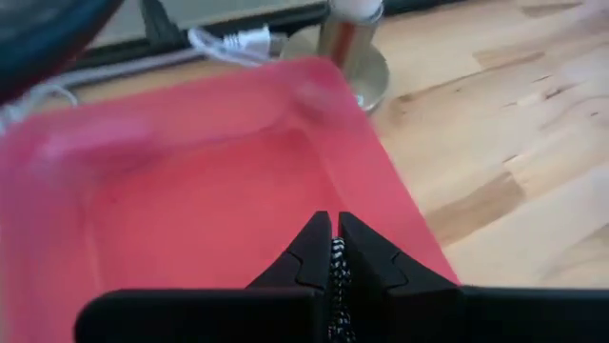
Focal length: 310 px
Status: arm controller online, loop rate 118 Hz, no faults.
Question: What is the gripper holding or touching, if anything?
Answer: The gripper does not appear to be holding anything.

Question: How far back from the lens is the point at x=572, y=196? Round it. Say it as you would aloud.
Answer: Twenty-seven centimetres

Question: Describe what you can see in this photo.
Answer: A black gripper is at the bottom of the view, over a pinkish-red plastic bin that looks empty where it can be seen. The bin sits on a light wooden surface, with a white cable and a metallic cylindrical object on a round base behind it. A blurry dark object covers the upper left corner.

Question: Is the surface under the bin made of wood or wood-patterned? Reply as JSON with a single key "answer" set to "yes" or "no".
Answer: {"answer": "yes"}

Question: depth of the pink bin near x=190, y=181
Round it. Say it as you would aloud.
Answer: Twenty-two centimetres

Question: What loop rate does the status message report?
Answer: The status message reports a loop rate of 118 Hz.

